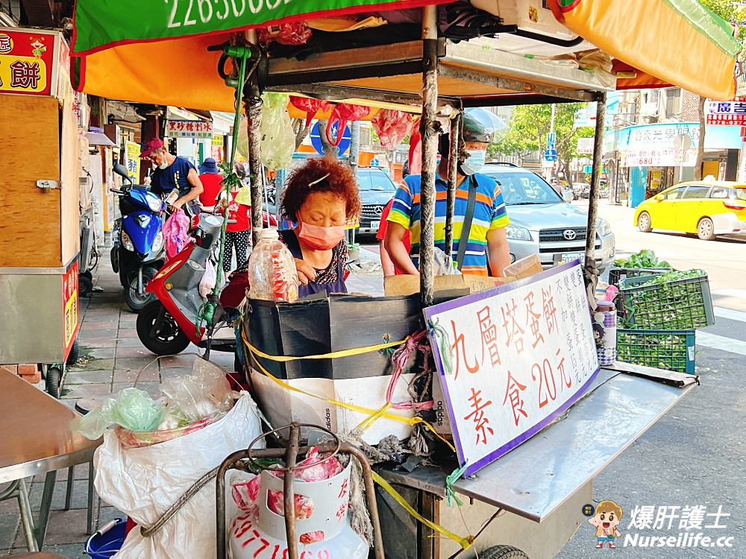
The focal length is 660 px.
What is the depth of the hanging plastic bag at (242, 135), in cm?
290.0
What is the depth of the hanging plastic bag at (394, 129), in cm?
403.9
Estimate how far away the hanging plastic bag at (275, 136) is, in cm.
289.8
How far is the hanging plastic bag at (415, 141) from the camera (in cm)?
430.9
